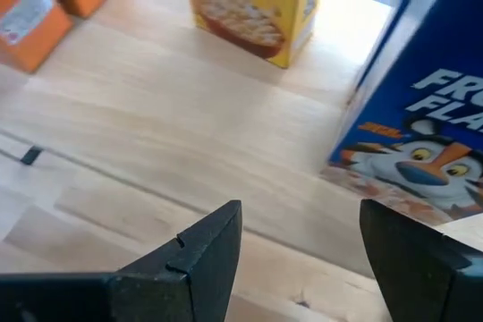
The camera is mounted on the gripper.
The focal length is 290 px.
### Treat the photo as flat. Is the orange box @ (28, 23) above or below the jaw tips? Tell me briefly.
In the photo, the orange box @ (28, 23) is above the jaw tips.

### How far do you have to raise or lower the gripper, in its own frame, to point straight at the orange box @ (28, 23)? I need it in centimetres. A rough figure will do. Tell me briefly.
You'd move 7 centimetres up.

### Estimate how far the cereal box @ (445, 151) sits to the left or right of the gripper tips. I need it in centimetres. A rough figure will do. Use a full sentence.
Centering the tool tip on the cereal box @ (445, 151) calls for a sideways translation of 5 centimetres to the right.

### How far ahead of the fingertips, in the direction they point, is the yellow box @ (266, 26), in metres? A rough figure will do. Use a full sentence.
The along-axis distance from the fingertips to the yellow box @ (266, 26) works out to 0.09 metres.

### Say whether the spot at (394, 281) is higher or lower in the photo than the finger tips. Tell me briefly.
The spot at (394, 281) is lower in the photo.

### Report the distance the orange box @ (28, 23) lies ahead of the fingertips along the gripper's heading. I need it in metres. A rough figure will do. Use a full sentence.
Along the gripper's pointing direction, the orange box @ (28, 23) lies ahead of the fingertips by 0.08 metres.

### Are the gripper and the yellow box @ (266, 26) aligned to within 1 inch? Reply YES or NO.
NO.

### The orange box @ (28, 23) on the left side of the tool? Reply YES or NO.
YES.

